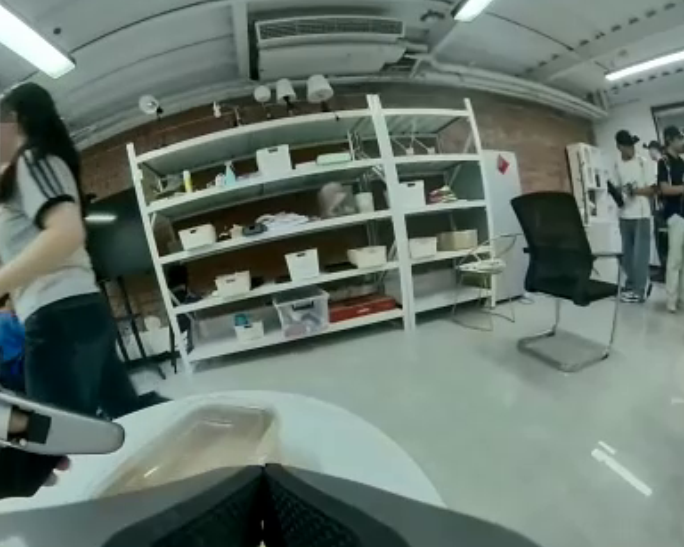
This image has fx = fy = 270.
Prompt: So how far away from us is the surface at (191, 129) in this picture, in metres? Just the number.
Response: 2.264

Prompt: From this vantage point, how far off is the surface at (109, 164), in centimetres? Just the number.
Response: 201.4

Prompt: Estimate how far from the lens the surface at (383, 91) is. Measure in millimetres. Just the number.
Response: 2762

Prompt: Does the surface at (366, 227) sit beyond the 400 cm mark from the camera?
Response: No.

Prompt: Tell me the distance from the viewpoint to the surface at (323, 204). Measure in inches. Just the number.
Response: 85.1

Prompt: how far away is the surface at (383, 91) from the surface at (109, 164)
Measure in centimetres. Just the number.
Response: 286.6

